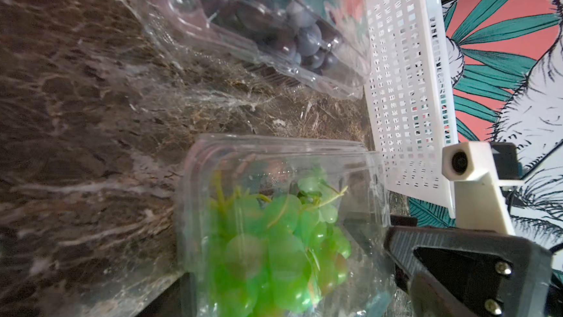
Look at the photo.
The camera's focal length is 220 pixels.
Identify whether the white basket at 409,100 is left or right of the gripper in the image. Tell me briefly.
Hmm, right.
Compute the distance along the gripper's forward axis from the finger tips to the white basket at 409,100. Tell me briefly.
23.5 centimeters from the fingertips.
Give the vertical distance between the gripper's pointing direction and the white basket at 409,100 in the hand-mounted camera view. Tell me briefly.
You need 2.2 centimeters up.
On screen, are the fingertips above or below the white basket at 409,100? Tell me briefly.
The fingertips appear below the white basket at 409,100 in the frame.
